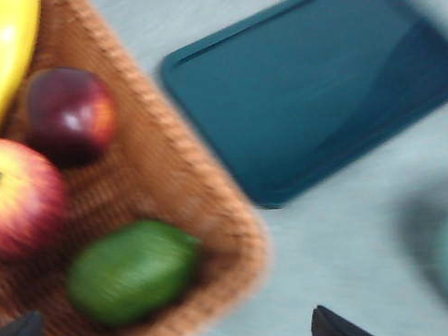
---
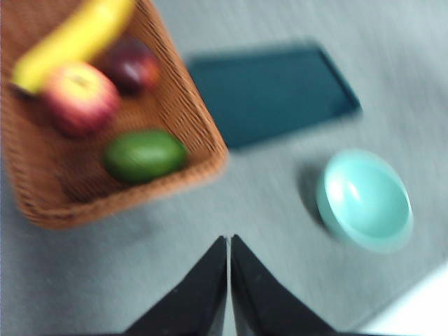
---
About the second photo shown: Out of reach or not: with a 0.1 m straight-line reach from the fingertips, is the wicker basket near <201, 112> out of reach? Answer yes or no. yes
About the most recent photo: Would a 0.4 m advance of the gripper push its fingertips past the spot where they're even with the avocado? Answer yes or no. yes
